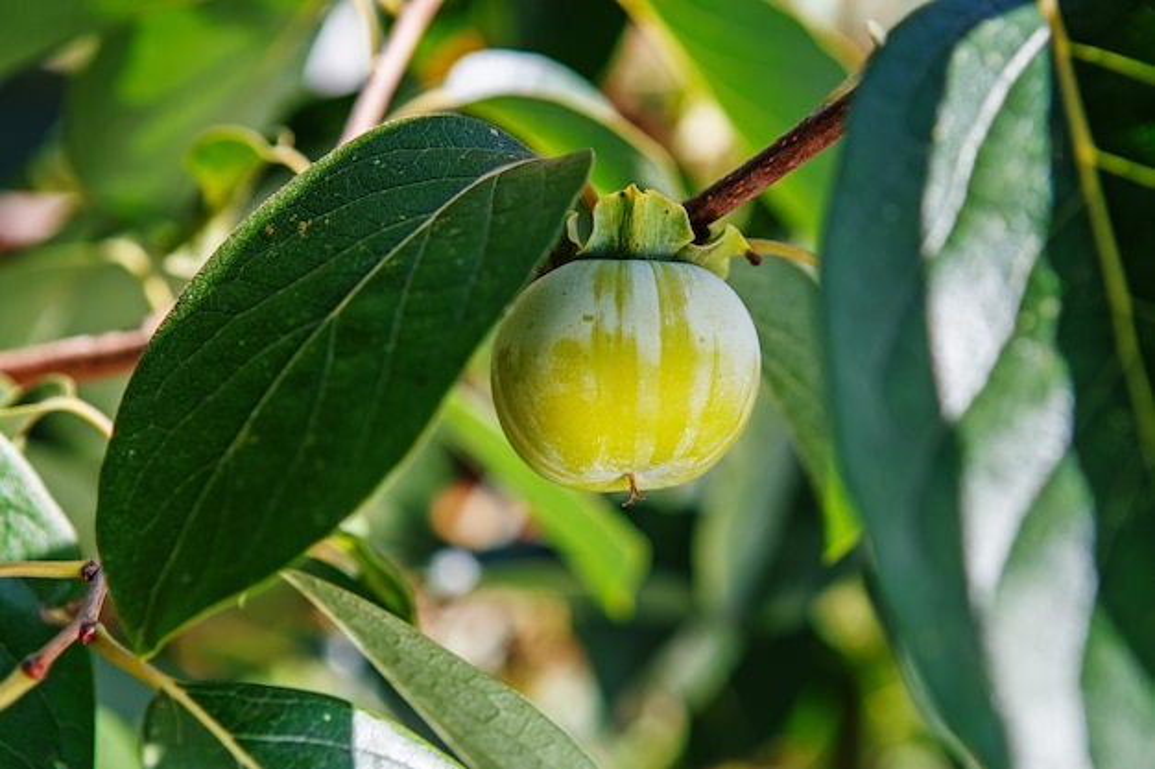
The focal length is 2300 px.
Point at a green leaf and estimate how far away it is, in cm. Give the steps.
Pixel: (314, 356)
Edges: (115, 596), (502, 135)
Span in pixels = √((502 - 115)² + (596 - 135)²) = 602 px
Real span ≈ 9.9 cm
Depth = focal length × real span / span in pixels = 2300 × 9.9 / 602 = 37.8 cm
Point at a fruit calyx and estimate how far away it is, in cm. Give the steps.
Pixel: (655, 233)
Edges: (571, 218), (755, 255)
Span in pixels = √((755 - 571)² + (255 - 218)²) = 188 px
Real span ≈ 3.5 cm
Depth = focal length × real span / span in pixels = 2300 × 3.5 / 188 = 42.8 cm
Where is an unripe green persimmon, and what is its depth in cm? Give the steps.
Pixel: (626, 373)
Edges: (493, 391), (759, 354)
Span in pixels = √((759 - 493)² + (391 - 354)²) = 269 px
Real span ≈ 4.8 cm
Depth = focal length × real span / span in pixels = 2300 × 4.8 / 269 = 41.0 cm
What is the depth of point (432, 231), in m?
0.381
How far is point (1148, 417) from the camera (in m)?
0.351
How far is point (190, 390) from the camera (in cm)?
38.3
